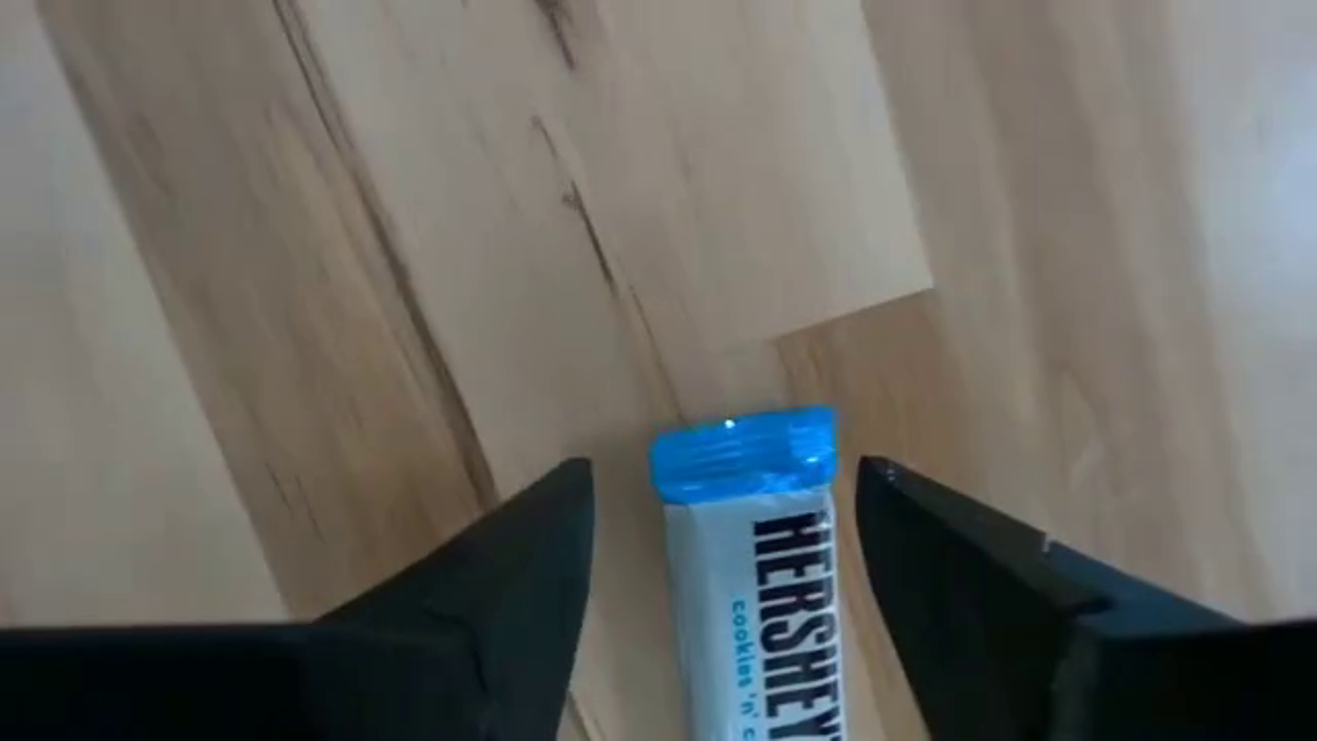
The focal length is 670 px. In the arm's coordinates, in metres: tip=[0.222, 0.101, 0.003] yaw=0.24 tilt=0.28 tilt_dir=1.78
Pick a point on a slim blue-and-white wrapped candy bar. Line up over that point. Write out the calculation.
Slim blue-and-white wrapped candy bar: pixel (752, 567)
Going straight down, the gripper lands at: (735, 478)
Offset right in the picture ≈ 0.003 m
Offset up in the picture ≈ -0.016 m
Picture right, in the arm's axes = (cos(yaw), sin(yaw)) = (cos(0.24), sin(0.24)) = (0.971, 0.238)
Picture up, in the arm's axes = (-sin(yaw), cos(yaw)) = (-0.238, 0.971)
Move = offset right · picture right + offset up · picture up = 0.003 · (0.971, 0.238) + (-0.016) · (-0.238, 0.971) = (0.007, -0.015) m
Target = tip + move = (0.222, 0.101) + (0.007, -0.015) = (0.229, 0.086) m
Distance to move = √(0.007² + (-0.015)²) = 0.017 m
Lined up already (within 0.02 m)? 0.017 < 0.02, so yes
